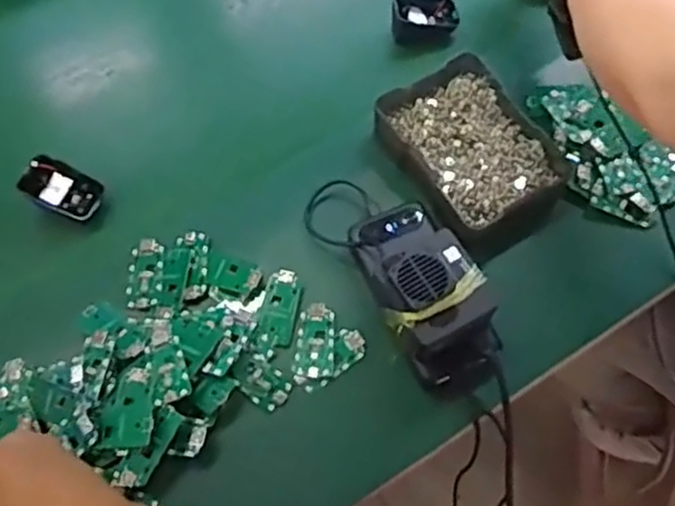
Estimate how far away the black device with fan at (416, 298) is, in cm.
57.9
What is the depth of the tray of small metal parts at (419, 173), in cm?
65.7
